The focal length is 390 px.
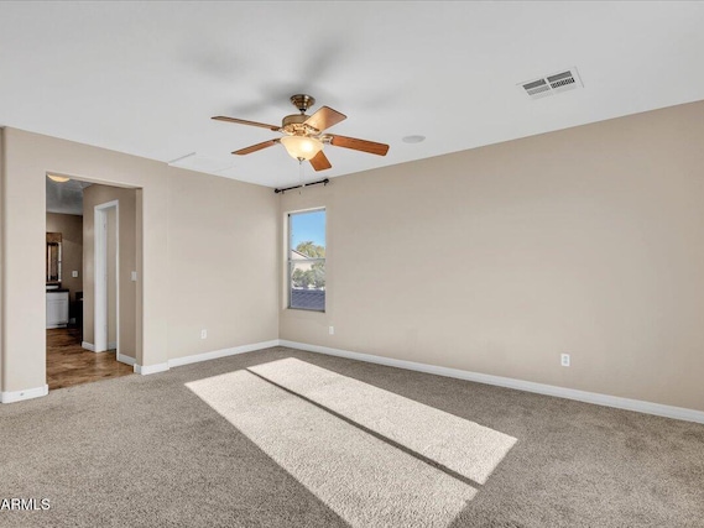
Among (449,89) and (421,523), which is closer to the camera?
(421,523)

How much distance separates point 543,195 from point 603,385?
1863mm

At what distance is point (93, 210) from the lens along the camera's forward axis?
19.7 feet

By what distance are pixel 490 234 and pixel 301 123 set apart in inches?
97.2

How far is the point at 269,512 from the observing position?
2.00m

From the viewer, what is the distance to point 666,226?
323cm

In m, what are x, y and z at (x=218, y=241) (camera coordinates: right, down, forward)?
(-1.92, -0.32, 5.62)

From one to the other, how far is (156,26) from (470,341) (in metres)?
3.96

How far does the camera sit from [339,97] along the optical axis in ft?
10.1

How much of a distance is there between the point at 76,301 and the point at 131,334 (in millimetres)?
4819

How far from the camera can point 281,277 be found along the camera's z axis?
254 inches

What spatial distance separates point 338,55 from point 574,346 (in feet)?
10.8

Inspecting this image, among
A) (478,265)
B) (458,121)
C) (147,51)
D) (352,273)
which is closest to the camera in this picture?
(147,51)

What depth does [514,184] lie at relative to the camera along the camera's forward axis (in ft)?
13.4

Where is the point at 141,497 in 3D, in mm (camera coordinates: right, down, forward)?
(-1150, 1280, 2139)

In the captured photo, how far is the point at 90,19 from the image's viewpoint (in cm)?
214

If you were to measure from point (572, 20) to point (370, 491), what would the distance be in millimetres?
2859

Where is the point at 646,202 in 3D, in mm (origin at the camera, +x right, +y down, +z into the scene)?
(2543, -534, 3320)

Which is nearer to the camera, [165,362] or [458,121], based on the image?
[458,121]

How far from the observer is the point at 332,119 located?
8.72 ft

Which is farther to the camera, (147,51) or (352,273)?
(352,273)

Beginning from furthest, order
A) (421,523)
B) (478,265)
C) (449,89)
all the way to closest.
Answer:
(478,265)
(449,89)
(421,523)

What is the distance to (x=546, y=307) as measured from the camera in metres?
3.85
